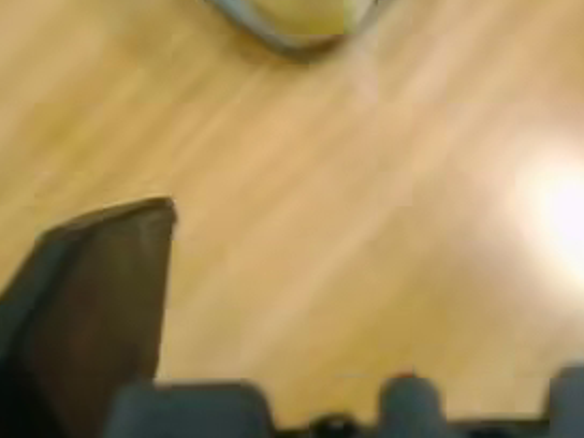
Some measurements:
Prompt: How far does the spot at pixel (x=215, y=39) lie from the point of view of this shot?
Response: 31.7 centimetres

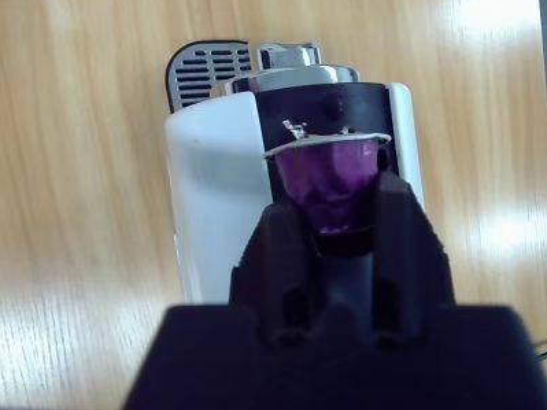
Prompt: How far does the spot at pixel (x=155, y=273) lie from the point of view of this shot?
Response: 33.3 centimetres

